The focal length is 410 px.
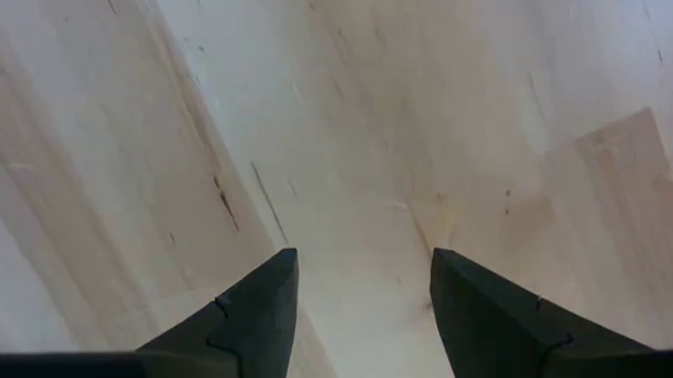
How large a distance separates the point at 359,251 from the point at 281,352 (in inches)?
2.09

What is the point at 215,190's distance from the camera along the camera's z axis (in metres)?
0.13

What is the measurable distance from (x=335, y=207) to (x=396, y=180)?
2.1 cm

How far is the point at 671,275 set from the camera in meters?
0.14

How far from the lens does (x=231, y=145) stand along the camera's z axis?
0.12m

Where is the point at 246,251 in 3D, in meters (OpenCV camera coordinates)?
(-0.028, 0.020, 0.129)

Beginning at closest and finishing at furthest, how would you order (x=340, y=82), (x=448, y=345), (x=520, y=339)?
(x=520, y=339)
(x=448, y=345)
(x=340, y=82)

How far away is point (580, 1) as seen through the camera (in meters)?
0.13

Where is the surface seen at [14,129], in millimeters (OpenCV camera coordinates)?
(-95, -17, 119)

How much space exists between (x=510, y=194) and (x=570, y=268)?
35mm

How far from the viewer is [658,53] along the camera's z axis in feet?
0.44

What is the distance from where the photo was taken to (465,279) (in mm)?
86

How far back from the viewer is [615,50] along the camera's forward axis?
133mm

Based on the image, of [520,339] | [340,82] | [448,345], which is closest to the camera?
[520,339]

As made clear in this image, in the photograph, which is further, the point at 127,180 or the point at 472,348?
the point at 127,180

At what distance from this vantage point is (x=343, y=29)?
125 millimetres

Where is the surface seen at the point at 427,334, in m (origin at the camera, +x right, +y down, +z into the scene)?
(0.031, 0.050, 0.137)

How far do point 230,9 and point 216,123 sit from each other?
0.110ft

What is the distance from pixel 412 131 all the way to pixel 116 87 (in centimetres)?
9.0

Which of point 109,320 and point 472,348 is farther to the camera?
point 109,320

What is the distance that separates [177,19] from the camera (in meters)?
0.12

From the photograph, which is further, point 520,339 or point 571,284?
point 571,284

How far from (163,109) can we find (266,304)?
77 mm
